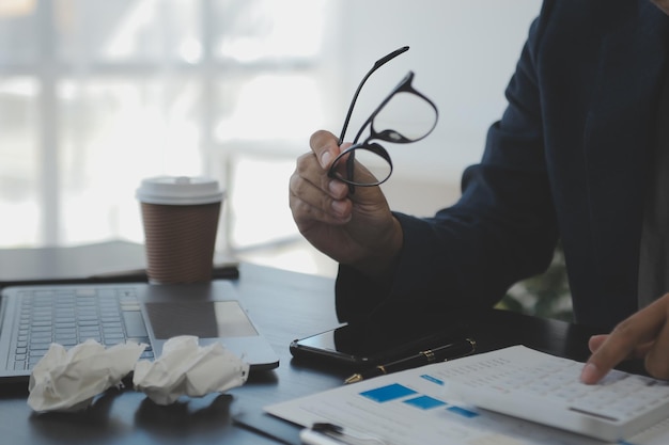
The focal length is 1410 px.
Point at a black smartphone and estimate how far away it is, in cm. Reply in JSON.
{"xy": [369, 344], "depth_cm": 119.7}
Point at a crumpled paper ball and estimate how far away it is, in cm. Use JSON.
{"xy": [189, 370], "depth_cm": 105.1}
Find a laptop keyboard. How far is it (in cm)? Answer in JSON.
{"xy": [76, 321], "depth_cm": 128.3}
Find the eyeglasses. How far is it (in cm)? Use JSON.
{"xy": [383, 129], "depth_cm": 120.8}
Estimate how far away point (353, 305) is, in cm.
135.0
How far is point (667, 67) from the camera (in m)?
1.429
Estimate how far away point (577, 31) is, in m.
1.499
